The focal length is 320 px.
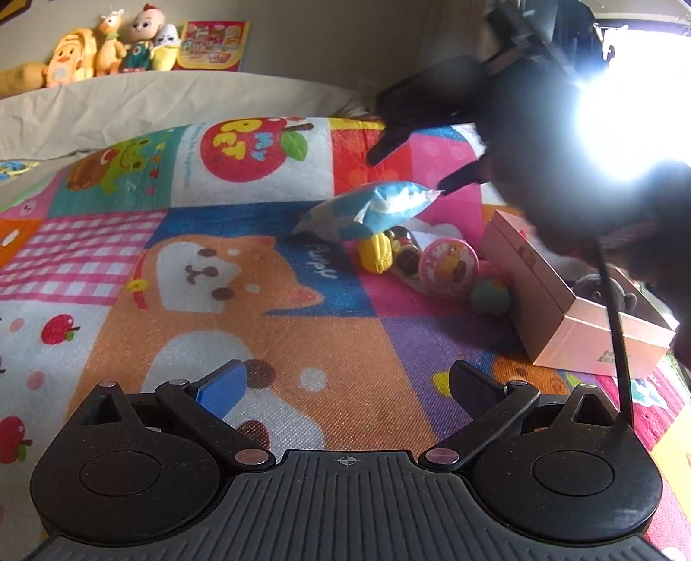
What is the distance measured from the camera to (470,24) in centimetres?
61.9

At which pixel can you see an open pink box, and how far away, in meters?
[575,319], 0.202 meters

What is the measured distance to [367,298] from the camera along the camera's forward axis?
10.43 inches

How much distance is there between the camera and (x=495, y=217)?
0.356 meters

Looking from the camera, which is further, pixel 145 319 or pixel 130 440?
pixel 145 319

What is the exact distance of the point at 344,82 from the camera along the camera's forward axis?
3.324 ft

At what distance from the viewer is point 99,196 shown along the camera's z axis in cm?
31.6

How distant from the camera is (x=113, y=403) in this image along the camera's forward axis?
7.2 centimetres

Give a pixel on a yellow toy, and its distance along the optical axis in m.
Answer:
(377,253), 0.288 m

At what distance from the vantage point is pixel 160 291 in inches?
8.38

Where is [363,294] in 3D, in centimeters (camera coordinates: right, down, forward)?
(1.4, 0.9, 26.9)

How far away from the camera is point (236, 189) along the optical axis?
358 millimetres

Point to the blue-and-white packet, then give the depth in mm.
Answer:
(367, 209), 263 mm

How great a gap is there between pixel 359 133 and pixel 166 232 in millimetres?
259

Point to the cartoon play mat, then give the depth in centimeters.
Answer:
(268, 276), 26.1 centimeters

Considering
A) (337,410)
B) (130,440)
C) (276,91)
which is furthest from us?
(276,91)

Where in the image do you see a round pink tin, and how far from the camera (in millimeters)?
[449,263], 279 millimeters

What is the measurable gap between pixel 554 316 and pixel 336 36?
1.186 meters

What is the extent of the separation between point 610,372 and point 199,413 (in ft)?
1.126

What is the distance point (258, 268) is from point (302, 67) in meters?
1.037

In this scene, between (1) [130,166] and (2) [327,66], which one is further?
(2) [327,66]

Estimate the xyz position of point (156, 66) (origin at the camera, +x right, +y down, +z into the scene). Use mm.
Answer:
(-691, -793, 820)
